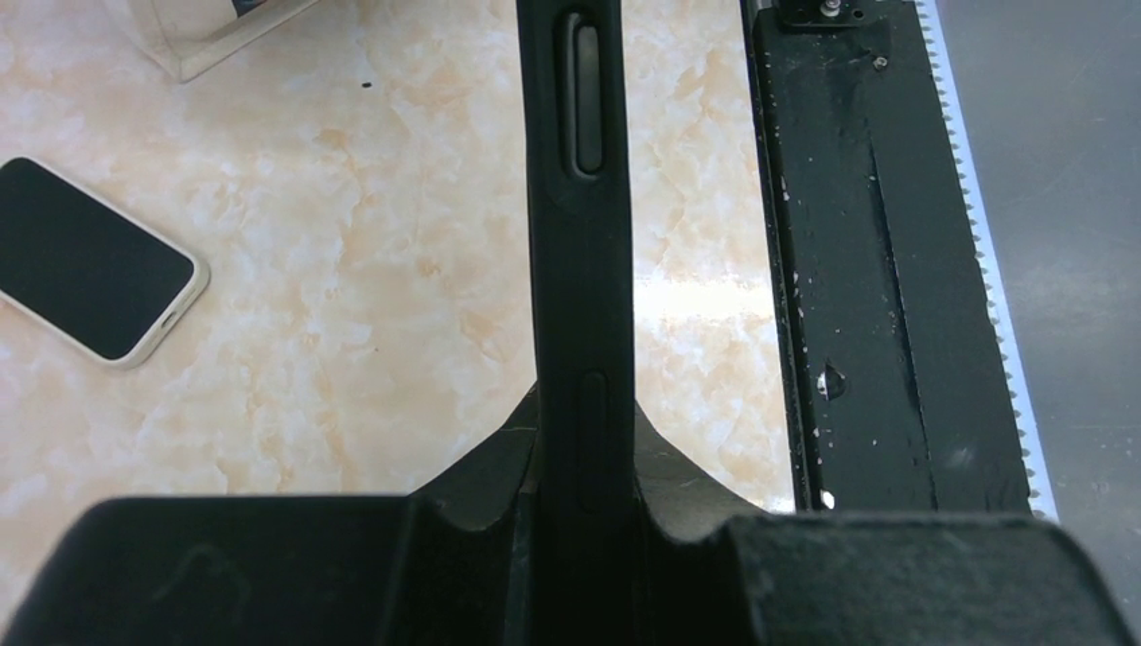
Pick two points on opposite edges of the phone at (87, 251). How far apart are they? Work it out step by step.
Real size ≈ 7.4 cm
Endpoints: (43, 322), (114, 209)
Size in the image = √((114 - 43)² + (322 - 209)²) = 133 px
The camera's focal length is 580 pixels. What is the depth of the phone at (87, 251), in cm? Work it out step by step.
Depth = focal length × real size / size in the image = 580 × 7.4 / 133 = 32.3 cm
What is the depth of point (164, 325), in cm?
32.6
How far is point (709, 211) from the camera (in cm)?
36.7
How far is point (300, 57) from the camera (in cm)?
39.2
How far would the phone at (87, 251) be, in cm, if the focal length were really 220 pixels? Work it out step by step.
Depth = focal length × real size / size in the image = 220 × 7.4 / 133 = 12.2 cm
